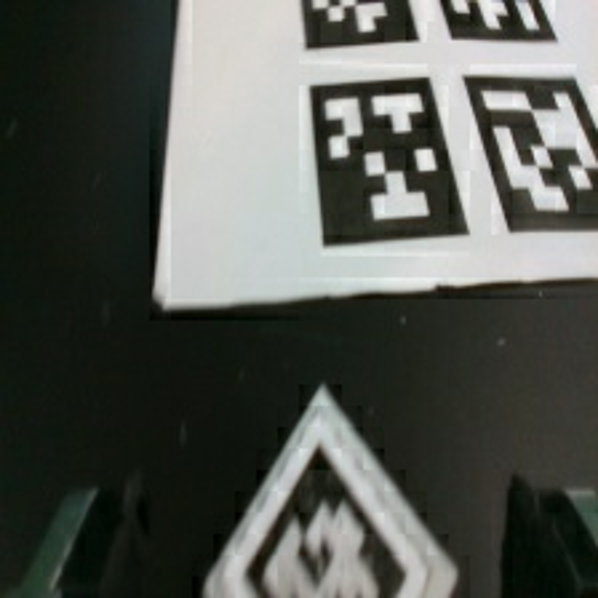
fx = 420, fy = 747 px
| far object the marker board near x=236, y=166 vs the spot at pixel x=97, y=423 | the marker board near x=236, y=166 |
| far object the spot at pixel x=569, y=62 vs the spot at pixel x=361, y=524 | the spot at pixel x=569, y=62 |
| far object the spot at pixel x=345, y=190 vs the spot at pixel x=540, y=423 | the spot at pixel x=345, y=190 |
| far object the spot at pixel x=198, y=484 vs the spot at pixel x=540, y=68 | the spot at pixel x=540, y=68 |
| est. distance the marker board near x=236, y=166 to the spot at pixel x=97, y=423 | 6.5 cm |
